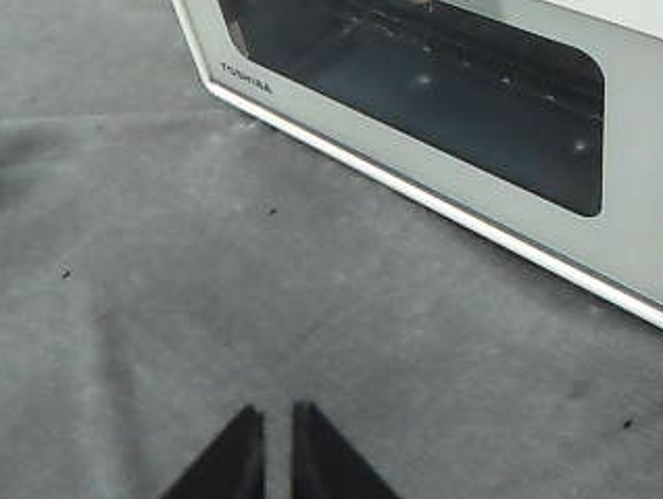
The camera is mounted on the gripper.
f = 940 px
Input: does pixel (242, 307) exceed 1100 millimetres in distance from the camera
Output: No
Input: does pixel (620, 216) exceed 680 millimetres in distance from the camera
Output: No
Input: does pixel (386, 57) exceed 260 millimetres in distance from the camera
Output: Yes
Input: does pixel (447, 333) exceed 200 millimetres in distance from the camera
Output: Yes
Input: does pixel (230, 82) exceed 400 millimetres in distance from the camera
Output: Yes
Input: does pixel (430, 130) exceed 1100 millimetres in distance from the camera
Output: No
